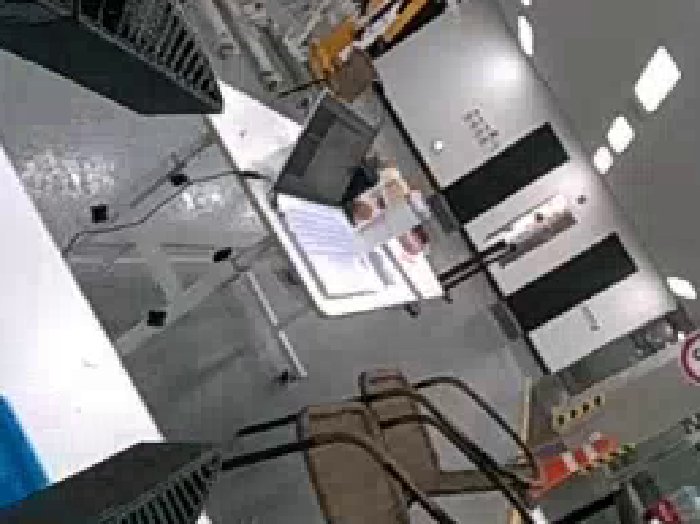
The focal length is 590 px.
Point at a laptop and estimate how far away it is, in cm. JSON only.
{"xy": [337, 134], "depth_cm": 130.1}
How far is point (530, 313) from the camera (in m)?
9.767
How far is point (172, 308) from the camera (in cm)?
126.2
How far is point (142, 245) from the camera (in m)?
1.317
